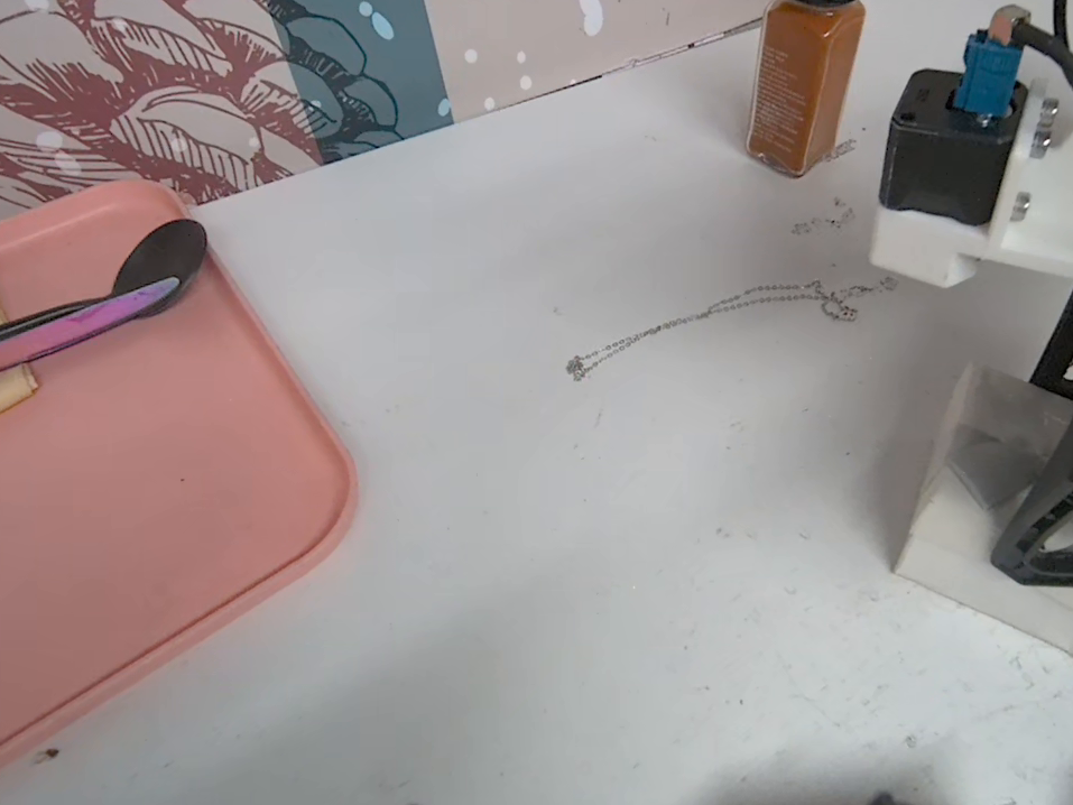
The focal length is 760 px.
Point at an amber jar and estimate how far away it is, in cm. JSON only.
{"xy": [815, 12], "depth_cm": 38.3}
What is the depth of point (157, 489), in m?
0.306
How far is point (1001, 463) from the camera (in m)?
0.262
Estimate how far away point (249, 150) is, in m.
0.446
